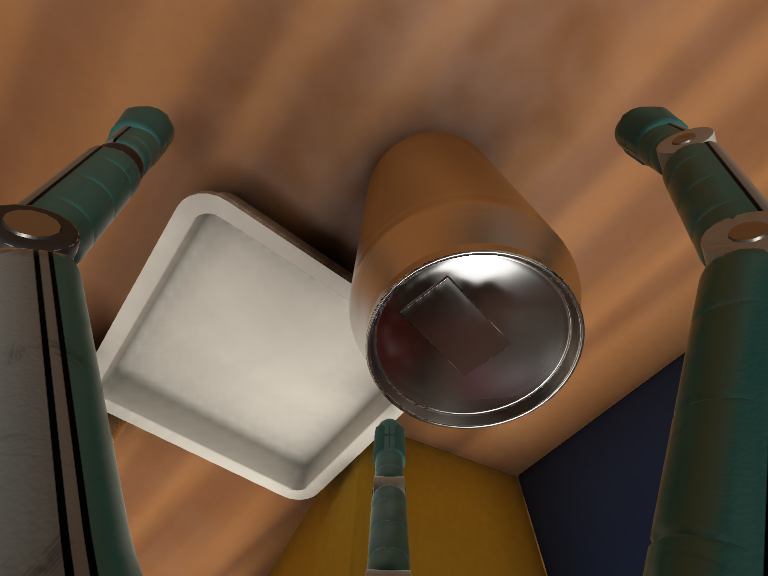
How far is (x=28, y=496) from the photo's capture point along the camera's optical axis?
47 mm

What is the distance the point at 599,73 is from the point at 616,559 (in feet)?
0.770

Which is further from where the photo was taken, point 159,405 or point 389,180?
point 159,405

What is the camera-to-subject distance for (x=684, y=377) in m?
0.064

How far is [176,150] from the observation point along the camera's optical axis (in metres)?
0.207

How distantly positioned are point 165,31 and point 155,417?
20.0 centimetres

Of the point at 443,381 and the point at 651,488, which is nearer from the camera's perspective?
the point at 443,381

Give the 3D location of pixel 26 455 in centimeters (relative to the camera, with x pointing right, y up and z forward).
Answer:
(-4.0, -1.9, 5.0)

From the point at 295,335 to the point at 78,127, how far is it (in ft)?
0.473

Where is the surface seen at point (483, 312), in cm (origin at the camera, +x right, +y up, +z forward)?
(2.2, -0.6, 9.9)

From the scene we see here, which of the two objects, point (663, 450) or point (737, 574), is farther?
point (663, 450)

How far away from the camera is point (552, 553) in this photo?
0.254m

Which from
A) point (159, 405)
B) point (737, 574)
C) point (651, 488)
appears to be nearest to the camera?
point (737, 574)

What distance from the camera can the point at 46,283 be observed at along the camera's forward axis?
0.069m

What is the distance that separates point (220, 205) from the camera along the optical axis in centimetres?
19.1

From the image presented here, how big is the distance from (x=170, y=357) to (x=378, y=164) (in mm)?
171

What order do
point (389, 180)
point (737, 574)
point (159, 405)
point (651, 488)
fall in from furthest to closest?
point (159, 405), point (651, 488), point (389, 180), point (737, 574)

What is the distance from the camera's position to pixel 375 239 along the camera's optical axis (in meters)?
0.108

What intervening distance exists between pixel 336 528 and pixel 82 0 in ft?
0.917

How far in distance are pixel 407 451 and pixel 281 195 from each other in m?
0.176

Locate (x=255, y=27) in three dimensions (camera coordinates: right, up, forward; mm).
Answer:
(-54, 109, 183)

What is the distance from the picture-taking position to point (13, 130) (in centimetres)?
20.4

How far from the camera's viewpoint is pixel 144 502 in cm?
32.9
